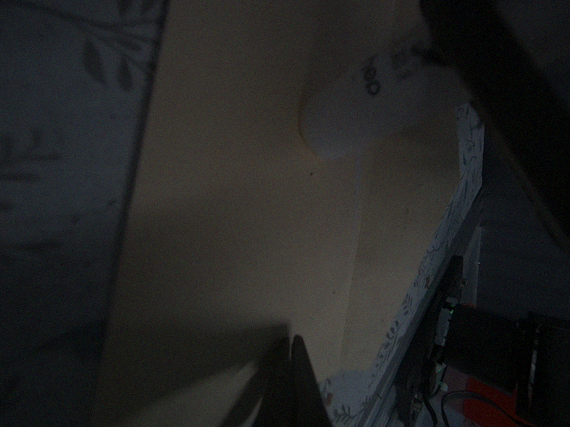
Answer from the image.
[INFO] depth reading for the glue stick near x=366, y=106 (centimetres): 7.1
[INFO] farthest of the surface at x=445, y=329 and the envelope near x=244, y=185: surface at x=445, y=329
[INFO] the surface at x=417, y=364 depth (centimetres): 20.8
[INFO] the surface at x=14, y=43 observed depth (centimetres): 4.2
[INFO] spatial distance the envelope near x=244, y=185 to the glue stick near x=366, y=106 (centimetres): 4.3
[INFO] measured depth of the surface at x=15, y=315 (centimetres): 4.6
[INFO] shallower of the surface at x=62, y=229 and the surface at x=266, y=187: surface at x=62, y=229
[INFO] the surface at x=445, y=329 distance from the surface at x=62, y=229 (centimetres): 30.3
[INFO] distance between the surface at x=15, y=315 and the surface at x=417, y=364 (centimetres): 25.6
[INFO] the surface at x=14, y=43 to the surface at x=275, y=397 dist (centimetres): 9.0
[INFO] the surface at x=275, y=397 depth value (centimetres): 6.6
